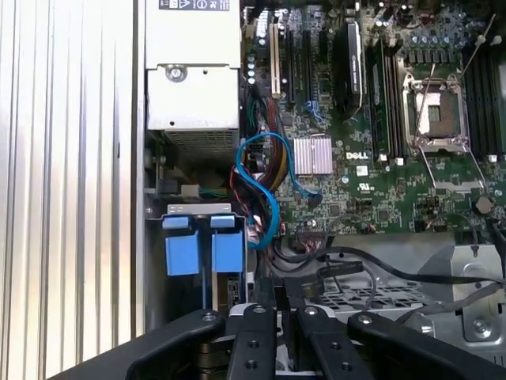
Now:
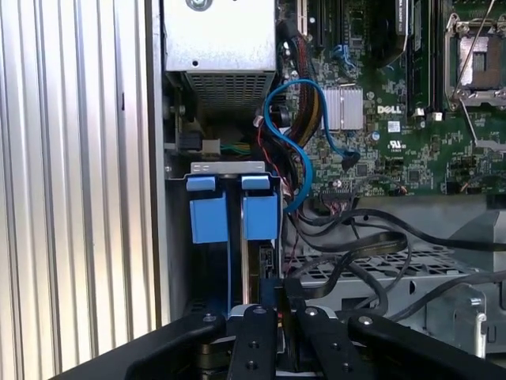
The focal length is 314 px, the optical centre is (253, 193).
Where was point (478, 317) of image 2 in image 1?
hidden
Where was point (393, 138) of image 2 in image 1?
[362, 181]
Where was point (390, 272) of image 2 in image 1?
[359, 306]
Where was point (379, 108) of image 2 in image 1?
[348, 154]
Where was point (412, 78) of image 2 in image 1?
[375, 128]
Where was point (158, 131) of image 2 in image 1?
[139, 178]
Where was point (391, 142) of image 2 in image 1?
[360, 185]
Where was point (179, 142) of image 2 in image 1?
[159, 187]
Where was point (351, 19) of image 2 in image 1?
[319, 79]
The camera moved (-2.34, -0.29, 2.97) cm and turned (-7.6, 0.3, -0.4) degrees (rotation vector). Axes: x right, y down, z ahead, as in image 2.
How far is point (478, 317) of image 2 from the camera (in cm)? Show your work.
Same point in image 1: hidden, so can't triangulate
Depth by eye ≈ 19.6 cm
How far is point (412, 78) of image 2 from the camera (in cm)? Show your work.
Same point in image 1: (375, 128)
Lens distortion: small
Corrected for the turn = (375, 128) rotated by (7.6, -0.3, 0.4) degrees = (378, 84)
Shift in x = 378 - 412 = -34 px
Pixels from centre = 378 - 253 = 125 px
Depth = (focal length * move right - pixels from centre * move ahead) / shift = (314 * (-2.34) - 125 * 2.97) / (-34) = (-734.76 - 371.25) / (-34) = -1106.01 / (-34) = 32.5 cm
